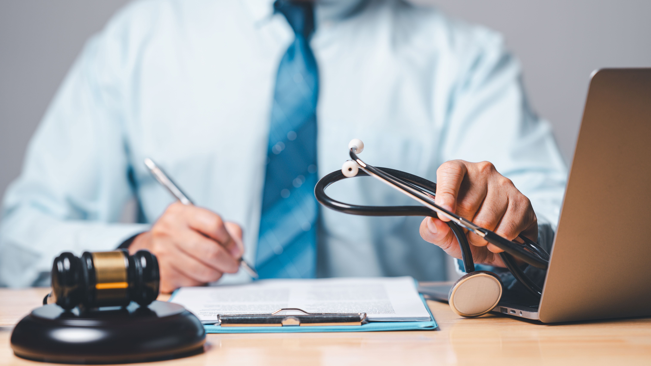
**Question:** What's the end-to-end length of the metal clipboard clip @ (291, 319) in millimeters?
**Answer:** approximately 123 mm

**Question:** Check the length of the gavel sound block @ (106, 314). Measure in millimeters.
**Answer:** approximately 126 mm

